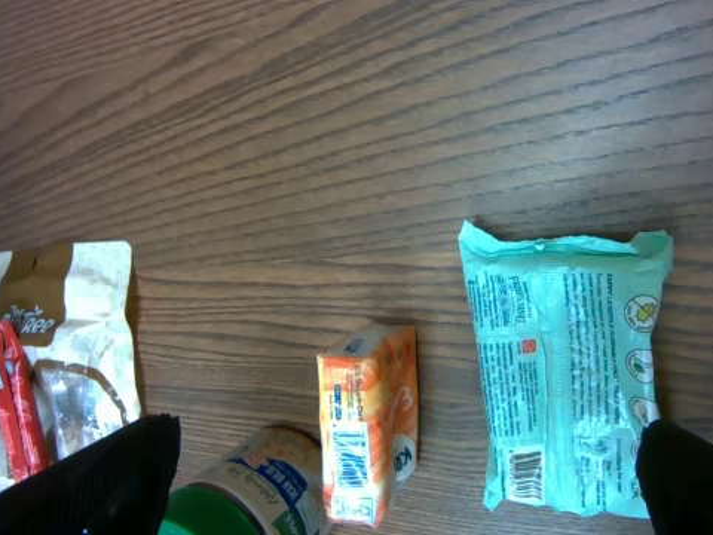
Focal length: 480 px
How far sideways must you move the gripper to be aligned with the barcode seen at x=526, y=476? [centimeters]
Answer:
4.7 centimeters right
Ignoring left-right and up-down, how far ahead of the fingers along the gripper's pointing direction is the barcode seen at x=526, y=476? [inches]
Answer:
2.9 inches
